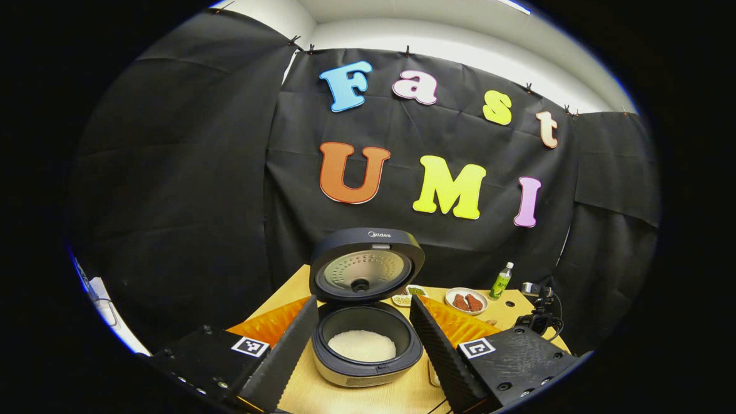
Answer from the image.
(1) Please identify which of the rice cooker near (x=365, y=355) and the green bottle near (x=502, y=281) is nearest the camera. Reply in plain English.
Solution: Pretty sure it's the rice cooker.
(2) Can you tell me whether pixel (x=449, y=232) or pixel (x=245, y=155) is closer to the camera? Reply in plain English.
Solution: Should be pixel (x=245, y=155).
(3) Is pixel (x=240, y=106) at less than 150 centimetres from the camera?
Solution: yep
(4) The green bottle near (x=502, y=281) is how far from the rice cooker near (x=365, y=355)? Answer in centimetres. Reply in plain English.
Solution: ~67.7 centimetres
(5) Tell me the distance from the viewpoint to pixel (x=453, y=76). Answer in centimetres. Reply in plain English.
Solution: That's 78.4 centimetres.
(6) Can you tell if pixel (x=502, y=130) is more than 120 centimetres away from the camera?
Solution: nope
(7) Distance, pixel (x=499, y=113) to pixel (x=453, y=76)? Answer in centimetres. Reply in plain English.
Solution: About 33.2 centimetres, straight-line.
